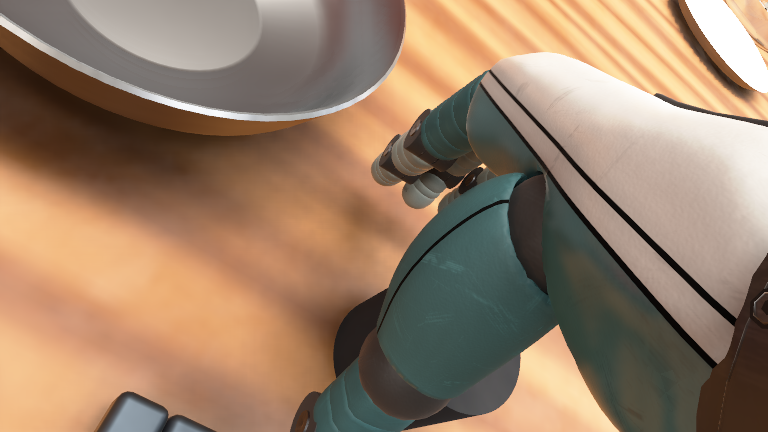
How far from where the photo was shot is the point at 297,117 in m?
0.172

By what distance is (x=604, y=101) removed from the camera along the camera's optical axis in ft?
0.297

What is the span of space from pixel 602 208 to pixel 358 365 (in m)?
0.067

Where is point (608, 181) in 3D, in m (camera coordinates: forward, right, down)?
(0.073, 0.031, -0.005)

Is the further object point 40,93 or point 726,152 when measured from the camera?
point 40,93

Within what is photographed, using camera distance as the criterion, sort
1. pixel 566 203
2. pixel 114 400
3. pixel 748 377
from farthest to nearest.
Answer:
pixel 114 400
pixel 566 203
pixel 748 377

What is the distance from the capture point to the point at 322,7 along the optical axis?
10.01 inches

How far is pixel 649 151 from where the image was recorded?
7.1cm

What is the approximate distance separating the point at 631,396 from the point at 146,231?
0.529ft

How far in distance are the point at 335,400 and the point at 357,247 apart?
10.8cm

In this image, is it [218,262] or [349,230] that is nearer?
[218,262]

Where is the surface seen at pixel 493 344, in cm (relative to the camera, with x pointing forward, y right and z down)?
(9.5, 1.9, 2.3)

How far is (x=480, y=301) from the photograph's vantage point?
0.298 feet

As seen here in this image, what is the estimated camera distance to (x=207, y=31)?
22.2 cm

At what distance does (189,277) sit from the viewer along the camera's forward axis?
182 millimetres

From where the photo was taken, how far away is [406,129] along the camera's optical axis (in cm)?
27.7

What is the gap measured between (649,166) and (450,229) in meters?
0.035

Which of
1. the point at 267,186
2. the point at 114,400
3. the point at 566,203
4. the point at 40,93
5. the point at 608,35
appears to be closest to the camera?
the point at 566,203

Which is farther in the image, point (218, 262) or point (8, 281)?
point (218, 262)

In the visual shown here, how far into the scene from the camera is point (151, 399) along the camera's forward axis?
0.527ft

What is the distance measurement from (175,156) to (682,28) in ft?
2.087

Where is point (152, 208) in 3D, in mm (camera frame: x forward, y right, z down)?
(185, -81, -3)

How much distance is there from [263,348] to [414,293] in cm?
10.5
